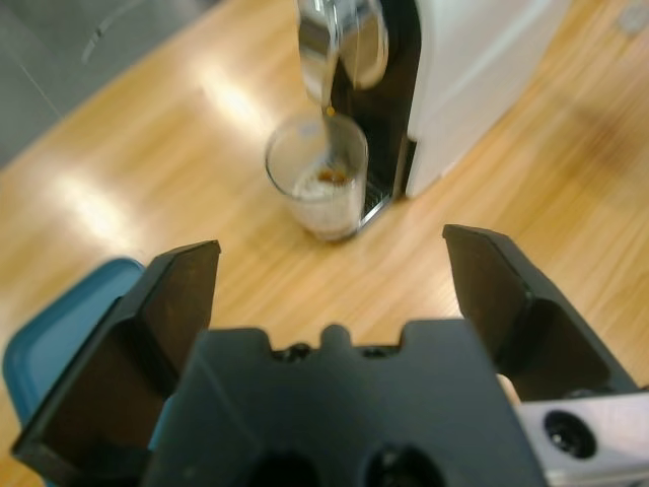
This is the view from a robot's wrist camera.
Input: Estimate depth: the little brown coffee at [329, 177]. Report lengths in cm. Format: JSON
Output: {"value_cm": 28.4}
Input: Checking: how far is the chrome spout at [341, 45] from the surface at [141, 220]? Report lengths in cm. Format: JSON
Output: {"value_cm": 28.6}
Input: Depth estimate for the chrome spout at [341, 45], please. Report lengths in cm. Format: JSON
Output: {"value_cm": 15.3}
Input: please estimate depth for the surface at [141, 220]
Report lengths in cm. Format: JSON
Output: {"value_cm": 33.1}
